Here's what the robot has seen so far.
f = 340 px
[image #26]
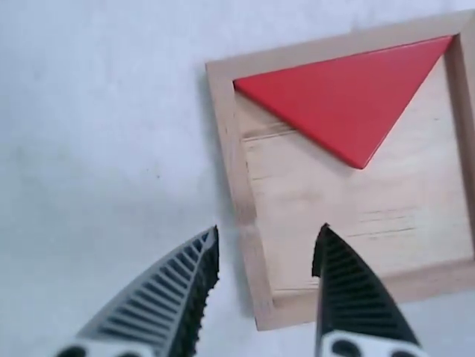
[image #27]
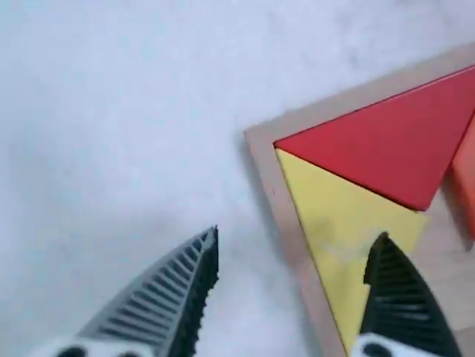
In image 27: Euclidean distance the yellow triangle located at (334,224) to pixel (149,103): 101 millimeters.
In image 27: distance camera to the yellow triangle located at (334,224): 139 millimeters.
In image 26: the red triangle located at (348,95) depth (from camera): 146 millimeters.
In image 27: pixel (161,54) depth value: 160 millimeters.
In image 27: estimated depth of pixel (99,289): 161 millimeters.
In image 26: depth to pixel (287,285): 157 millimeters.
